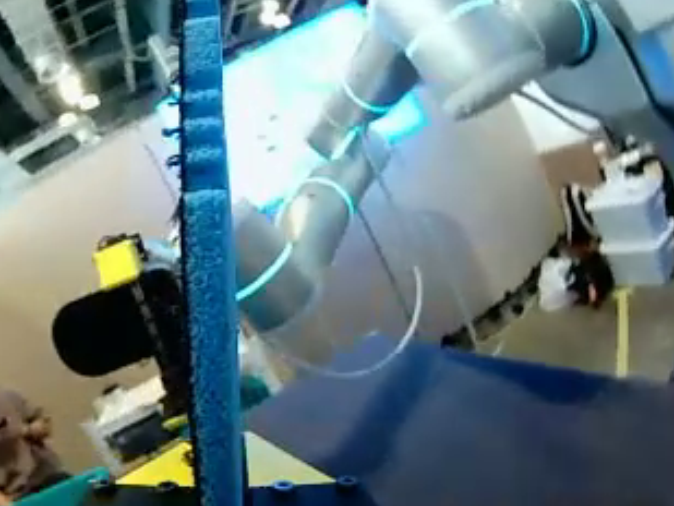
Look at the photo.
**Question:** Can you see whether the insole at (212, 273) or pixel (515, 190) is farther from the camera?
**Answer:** Pixel (515, 190).

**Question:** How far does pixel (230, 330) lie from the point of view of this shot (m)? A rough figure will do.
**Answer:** Approximately 0.07 m.

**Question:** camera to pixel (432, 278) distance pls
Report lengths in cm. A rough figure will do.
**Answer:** Approximately 254 cm.

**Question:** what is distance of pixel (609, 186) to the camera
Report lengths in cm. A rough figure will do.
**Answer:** Approximately 219 cm.

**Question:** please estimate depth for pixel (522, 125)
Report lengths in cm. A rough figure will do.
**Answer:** Approximately 295 cm.

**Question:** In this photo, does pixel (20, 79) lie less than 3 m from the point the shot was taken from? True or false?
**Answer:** False.

